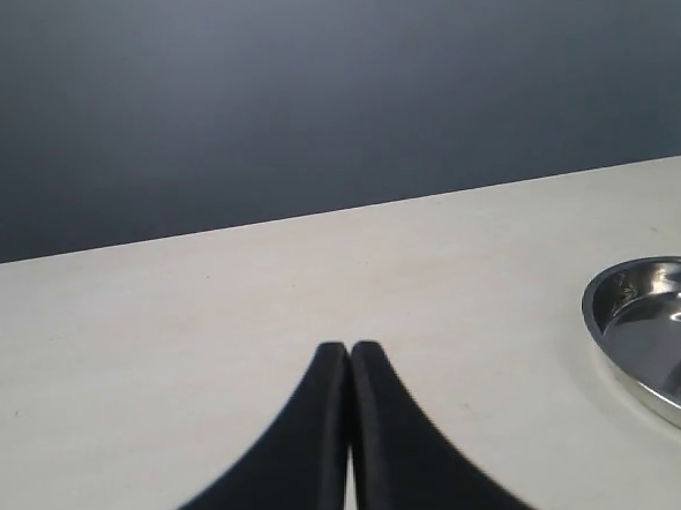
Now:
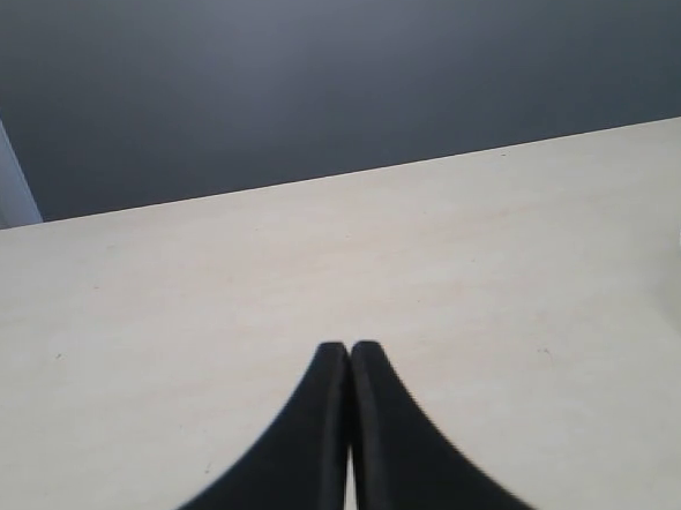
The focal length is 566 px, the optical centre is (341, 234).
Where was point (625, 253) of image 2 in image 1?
[536, 310]
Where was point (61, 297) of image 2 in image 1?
[17, 348]
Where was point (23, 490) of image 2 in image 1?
out of view
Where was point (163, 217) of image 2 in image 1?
[115, 262]
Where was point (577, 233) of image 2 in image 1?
[497, 289]
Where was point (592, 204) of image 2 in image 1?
[511, 259]
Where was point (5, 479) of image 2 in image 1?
out of view
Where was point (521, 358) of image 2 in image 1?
[444, 413]
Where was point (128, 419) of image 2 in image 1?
[91, 478]
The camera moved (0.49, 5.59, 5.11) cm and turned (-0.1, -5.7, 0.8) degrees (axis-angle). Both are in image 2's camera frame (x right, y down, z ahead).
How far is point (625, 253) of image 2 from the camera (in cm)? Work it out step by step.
Match in image 1: (536, 310)
Lens distortion: small
With the camera's turn undone = (536, 310) rotated by (0.1, 5.7, -0.8) degrees = (602, 309)
Shift in y = 309 - 253 = 56 px
Pixels from centre = 309 - 234 = 75 px
Depth = (focal length × move down - pixels from centre × move ahead) / shift = (566 × 5.59 - 75 × 5.11) / 56 = (3163.94 - 383.25) / 56 = 2780.69 / 56 = 49.7 cm
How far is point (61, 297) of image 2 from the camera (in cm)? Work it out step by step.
Match in image 1: (17, 348)
Lens distortion: small
With the camera's turn undone = (17, 348) rotated by (0.1, 5.7, -0.8) degrees = (90, 345)
Shift in y = 345 - 297 = 48 px
Pixels from centre = 345 - 234 = 111 px
Depth = (focal length × move down - pixels from centre × move ahead) / shift = (566 × 5.59 - 111 × 5.11) / 48 = (3163.94 - 567.21) / 48 = 2596.73 / 48 = 54.1 cm
